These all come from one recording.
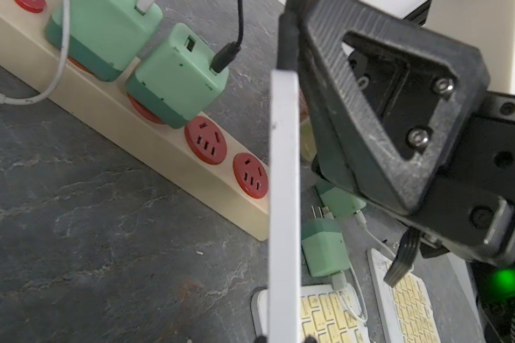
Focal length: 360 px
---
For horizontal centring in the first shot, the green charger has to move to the right.
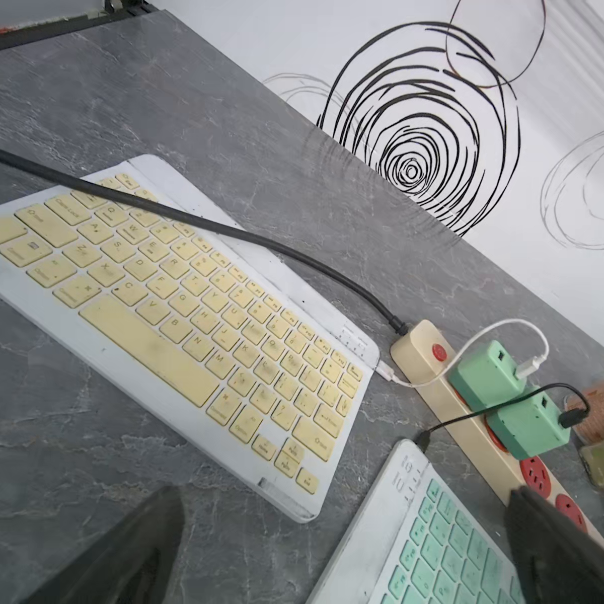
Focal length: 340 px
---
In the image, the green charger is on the right.
